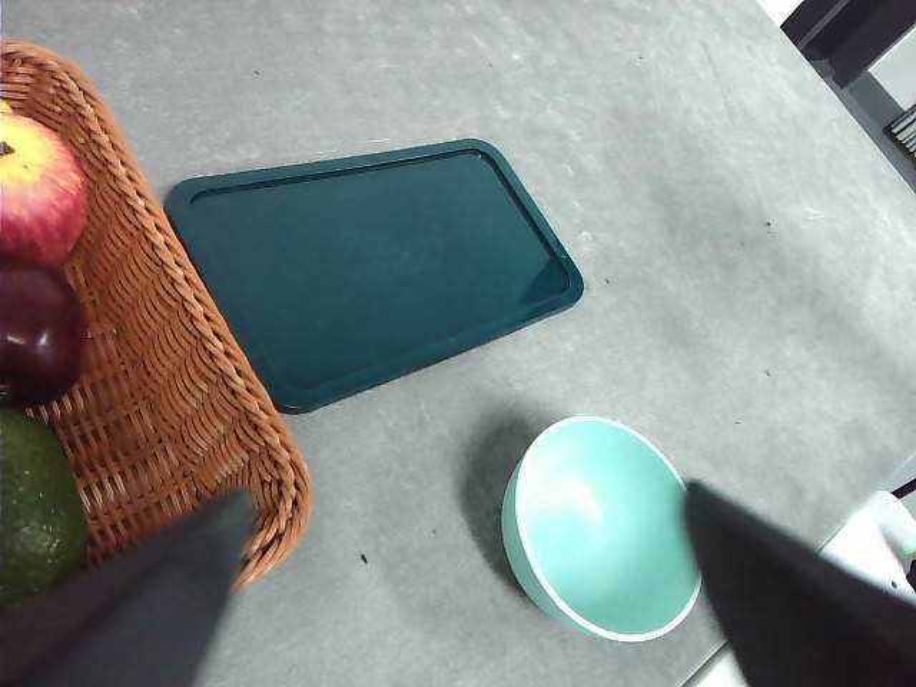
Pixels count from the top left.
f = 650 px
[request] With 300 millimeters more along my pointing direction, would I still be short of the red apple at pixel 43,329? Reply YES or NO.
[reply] NO
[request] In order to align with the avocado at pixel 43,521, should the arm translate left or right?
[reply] left
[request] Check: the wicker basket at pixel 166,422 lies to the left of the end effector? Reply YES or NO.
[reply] YES
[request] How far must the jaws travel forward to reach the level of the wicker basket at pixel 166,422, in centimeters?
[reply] 17.9 centimeters
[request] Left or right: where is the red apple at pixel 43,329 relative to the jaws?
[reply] left
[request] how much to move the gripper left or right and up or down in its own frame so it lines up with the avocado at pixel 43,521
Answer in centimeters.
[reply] left 16.0 centimeters / down 7.7 centimeters
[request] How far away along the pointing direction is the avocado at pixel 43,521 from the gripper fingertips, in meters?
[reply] 0.100 meters
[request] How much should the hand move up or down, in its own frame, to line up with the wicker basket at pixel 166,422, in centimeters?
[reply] down 7.6 centimeters
